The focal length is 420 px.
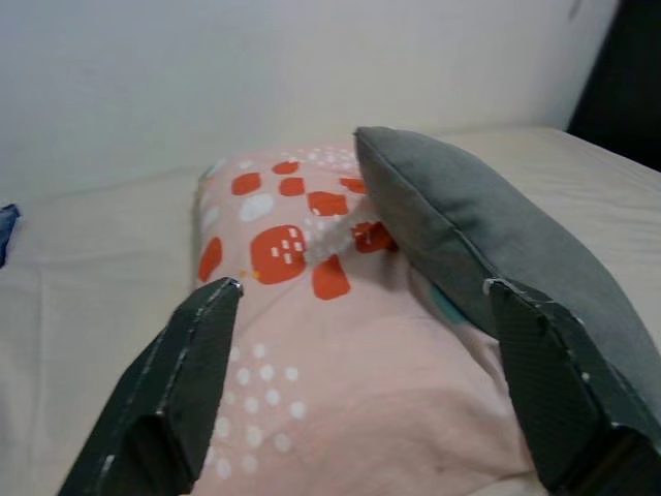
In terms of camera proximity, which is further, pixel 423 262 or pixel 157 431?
pixel 423 262

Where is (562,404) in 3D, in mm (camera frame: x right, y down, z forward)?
(42, 29, 75)

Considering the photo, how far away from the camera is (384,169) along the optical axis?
1.136 feet

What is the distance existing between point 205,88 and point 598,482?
908 millimetres

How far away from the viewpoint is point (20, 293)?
0.647 m

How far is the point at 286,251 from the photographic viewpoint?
46.3cm

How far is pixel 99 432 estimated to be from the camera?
0.063 m

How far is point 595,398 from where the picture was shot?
0.223 feet

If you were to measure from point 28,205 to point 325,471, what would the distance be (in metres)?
0.815

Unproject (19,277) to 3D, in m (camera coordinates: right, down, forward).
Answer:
(-0.511, 0.051, 0.676)

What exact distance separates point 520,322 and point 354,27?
0.933m

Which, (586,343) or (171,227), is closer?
(586,343)

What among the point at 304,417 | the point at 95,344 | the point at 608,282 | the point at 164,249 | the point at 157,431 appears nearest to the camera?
the point at 157,431

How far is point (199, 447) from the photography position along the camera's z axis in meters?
0.081

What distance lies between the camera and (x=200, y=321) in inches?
3.27

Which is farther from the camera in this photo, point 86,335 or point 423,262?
point 86,335

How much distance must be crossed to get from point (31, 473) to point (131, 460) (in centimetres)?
51.1

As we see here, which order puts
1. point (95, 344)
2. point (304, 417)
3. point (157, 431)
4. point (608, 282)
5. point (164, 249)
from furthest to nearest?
point (164, 249), point (95, 344), point (608, 282), point (304, 417), point (157, 431)

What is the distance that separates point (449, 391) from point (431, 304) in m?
0.087

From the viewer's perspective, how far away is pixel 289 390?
0.352 meters

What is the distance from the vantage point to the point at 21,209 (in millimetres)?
815

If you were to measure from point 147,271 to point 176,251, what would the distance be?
0.056m

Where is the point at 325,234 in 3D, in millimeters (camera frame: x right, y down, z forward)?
(-8, -14, 484)
